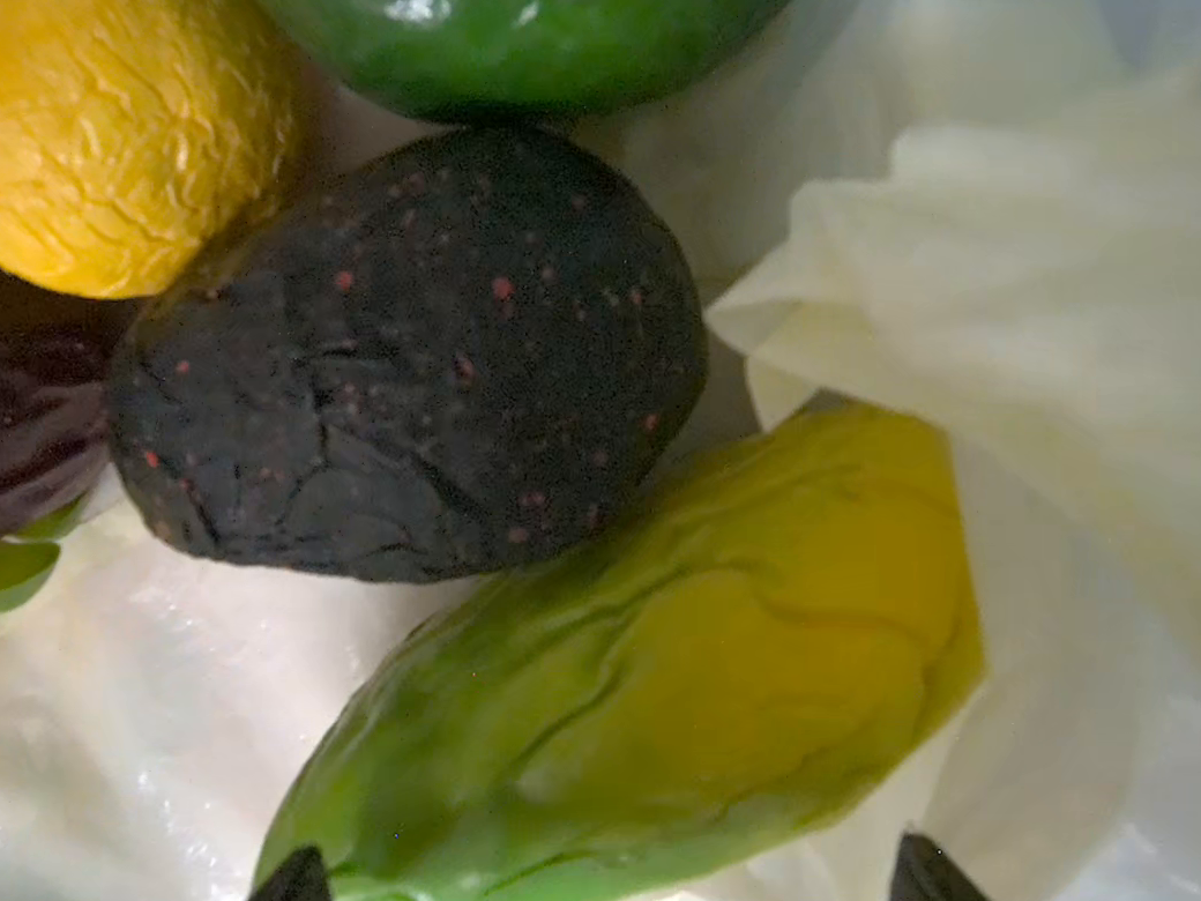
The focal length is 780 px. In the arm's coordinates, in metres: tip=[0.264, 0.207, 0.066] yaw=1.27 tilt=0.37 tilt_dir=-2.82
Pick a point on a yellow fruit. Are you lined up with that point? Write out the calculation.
Yellow fruit: pixel (99, 112)
Spot straight below the gripper: (590, 876)
Error right in the picture ≈ -0.067 m
Error up in the picture ≈ 0.086 m
Picture right, in the arm's axes = (cos(yaw), sin(yaw)) = (cos(1.27), sin(1.27)) = (0.296, 0.955)
Picture up, in the arm's axes = (-sin(yaw), cos(yaw)) = (-0.955, 0.296)
Move = error right * picture right + error up * picture up = -0.067 * (0.296, 0.955) + 0.086 * (-0.955, 0.296) = (-0.102, -0.039) m
Goal = tip + move = (0.264, 0.207) + (-0.102, -0.039) = (0.162, 0.168) m
Distance to move = sqrt((-0.102)^2 + (-0.039)^2) = 0.109 m
Lined up (within 0.02 m)? 0.109 >= 0.02, so no
